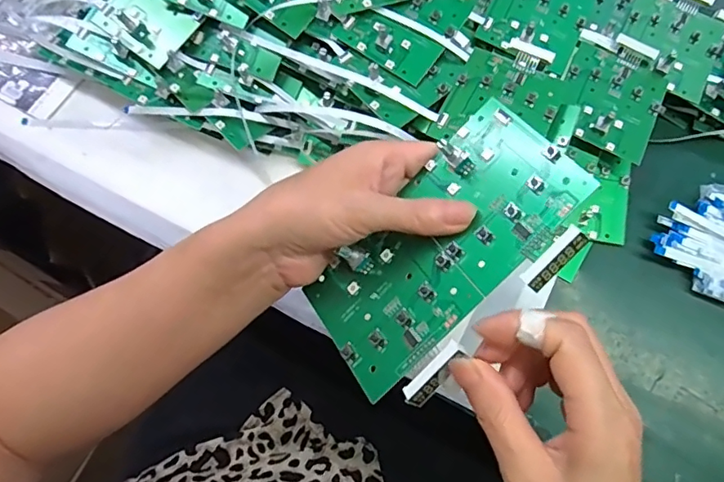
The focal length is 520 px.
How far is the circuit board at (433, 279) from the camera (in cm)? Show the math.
Endpoints: (340, 354), (557, 145)
Real size ≈ 15.3 cm
Apparent size = sqrt((557 - 340)^2 + (354 - 145)^2) = 301 px
Depth = focal length * real size / apparent size = 520 * 15.3 / 301 = 26.4 cm
